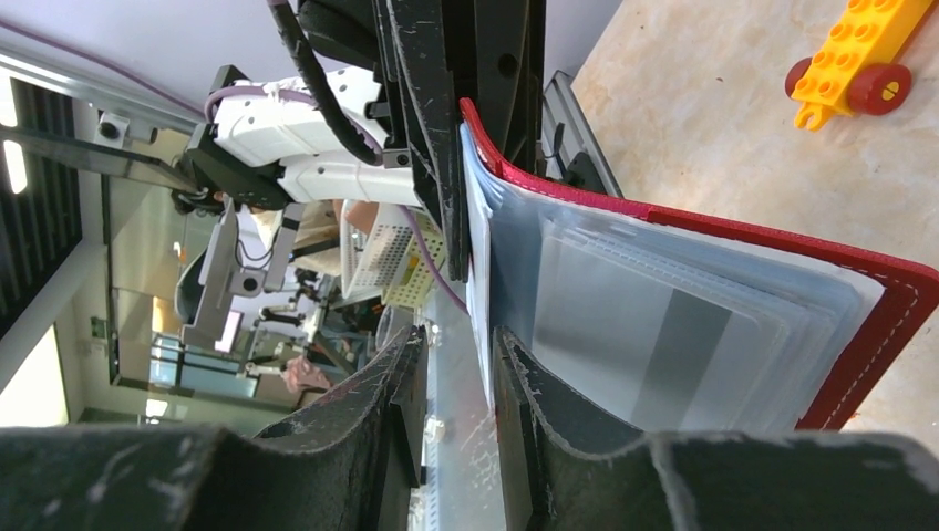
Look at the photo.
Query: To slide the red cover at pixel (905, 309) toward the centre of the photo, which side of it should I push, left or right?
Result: right
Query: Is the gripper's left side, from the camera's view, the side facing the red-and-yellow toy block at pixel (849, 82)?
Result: no
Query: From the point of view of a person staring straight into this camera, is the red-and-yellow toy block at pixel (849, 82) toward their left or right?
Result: left
